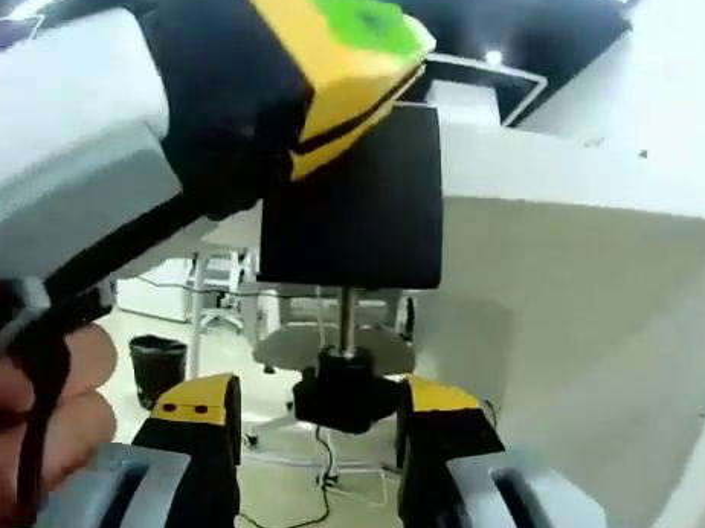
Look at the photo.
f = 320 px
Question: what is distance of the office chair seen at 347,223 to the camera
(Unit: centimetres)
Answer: 8.5 centimetres.

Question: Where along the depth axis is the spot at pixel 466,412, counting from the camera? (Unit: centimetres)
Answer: 8.3 centimetres.

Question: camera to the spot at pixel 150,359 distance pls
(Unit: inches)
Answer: 42.0 inches.

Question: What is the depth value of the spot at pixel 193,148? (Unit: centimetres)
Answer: 3.9 centimetres.

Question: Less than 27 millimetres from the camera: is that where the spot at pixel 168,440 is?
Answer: No.

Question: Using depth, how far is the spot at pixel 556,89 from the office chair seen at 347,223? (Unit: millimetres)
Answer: 4075 millimetres.

